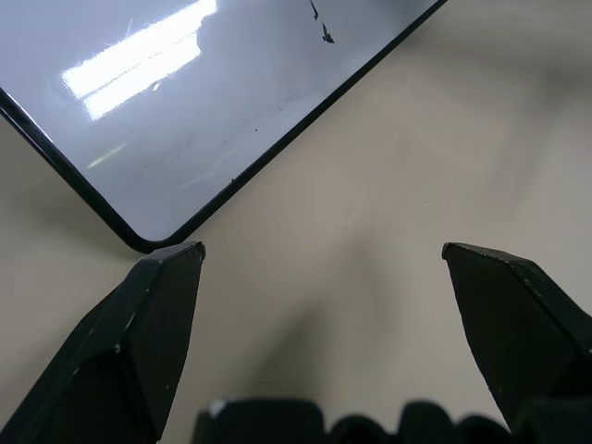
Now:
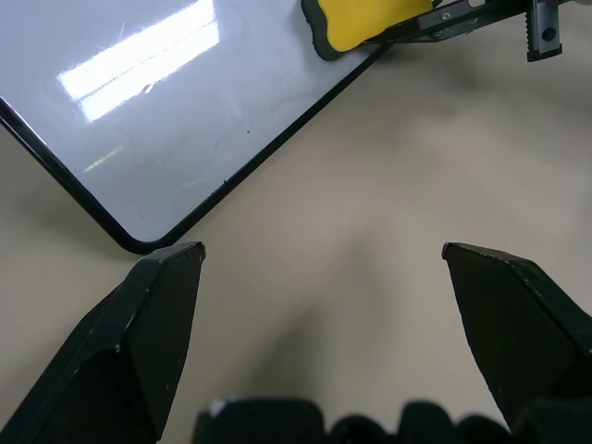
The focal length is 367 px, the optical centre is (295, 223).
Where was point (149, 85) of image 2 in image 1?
[156, 82]
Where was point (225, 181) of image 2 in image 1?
[232, 180]
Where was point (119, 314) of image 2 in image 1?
on the gripper
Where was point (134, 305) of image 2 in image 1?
on the gripper
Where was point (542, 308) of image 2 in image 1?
on the gripper
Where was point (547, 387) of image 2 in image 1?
on the gripper
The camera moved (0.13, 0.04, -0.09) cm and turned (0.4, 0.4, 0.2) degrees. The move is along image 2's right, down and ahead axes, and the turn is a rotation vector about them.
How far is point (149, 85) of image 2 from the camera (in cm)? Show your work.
Same point in image 1: (156, 82)
Lens distortion: small
With the camera's turn undone = (156, 82) rotated by (-0.4, -0.4, -0.2) degrees = (153, 85)
Disparity in x = 153 - 149 = 4 px, too small to triangulate
Estimated depth: about 12.4 cm
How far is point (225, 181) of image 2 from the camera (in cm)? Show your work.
Same point in image 1: (232, 180)
Lens distortion: small
With the camera's turn undone = (232, 180) rotated by (-0.4, -0.4, -0.2) degrees = (229, 183)
Disparity in x = 229 - 225 = 4 px, too small to triangulate
Estimated depth: about 14.9 cm
